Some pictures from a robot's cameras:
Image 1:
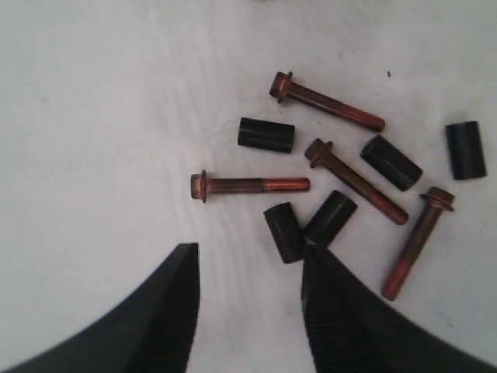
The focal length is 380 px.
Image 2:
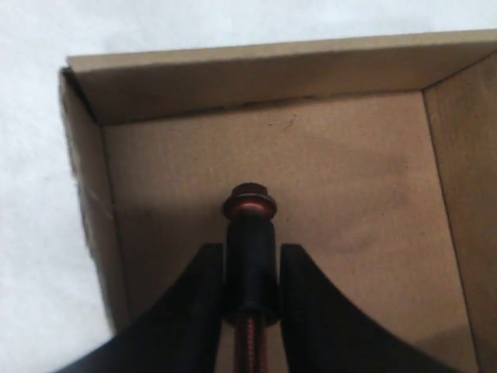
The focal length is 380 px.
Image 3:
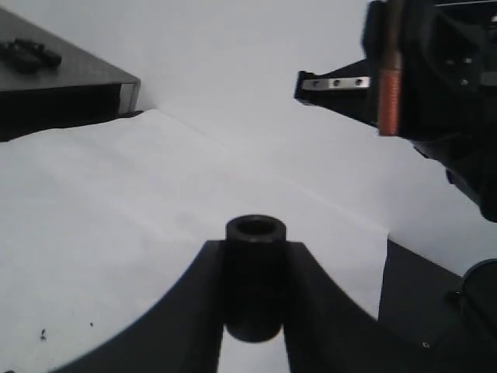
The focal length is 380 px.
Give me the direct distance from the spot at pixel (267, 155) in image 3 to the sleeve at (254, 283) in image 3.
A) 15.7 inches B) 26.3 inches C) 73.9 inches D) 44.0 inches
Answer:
B)
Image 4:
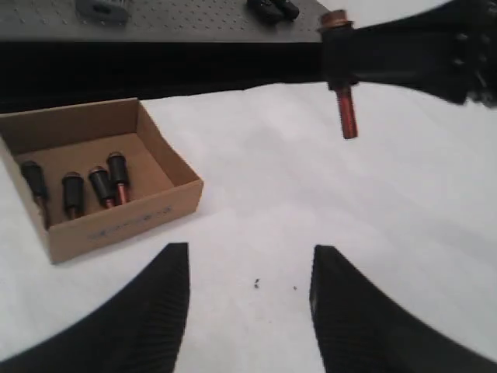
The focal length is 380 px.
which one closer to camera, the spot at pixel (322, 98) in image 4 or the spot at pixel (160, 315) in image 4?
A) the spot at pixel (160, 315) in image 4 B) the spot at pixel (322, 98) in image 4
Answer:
A)
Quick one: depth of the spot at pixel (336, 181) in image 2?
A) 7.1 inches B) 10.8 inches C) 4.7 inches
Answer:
A)
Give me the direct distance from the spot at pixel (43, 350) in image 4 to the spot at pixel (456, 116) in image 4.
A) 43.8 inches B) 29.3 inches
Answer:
B)
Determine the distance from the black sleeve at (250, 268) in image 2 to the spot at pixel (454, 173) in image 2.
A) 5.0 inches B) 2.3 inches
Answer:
A)
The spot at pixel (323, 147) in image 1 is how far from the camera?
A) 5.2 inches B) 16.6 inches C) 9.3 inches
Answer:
C)
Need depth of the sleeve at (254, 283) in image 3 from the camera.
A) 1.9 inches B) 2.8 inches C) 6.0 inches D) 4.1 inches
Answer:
D)
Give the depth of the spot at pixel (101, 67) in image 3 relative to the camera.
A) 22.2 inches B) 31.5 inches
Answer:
B)
